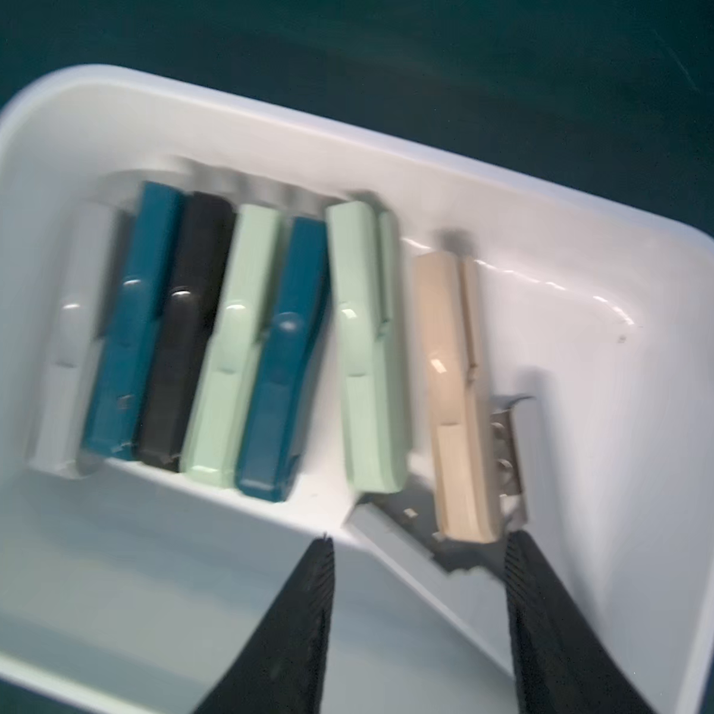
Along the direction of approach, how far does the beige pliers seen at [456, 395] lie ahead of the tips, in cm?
11
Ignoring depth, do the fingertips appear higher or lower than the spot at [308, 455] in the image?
lower
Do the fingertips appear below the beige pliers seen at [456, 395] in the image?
yes
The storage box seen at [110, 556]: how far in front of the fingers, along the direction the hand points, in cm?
9
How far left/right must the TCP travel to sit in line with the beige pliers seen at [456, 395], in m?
right: 0.02
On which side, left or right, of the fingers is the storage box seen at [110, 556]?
left
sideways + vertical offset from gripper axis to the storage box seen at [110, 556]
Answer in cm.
left: 17, down: 11
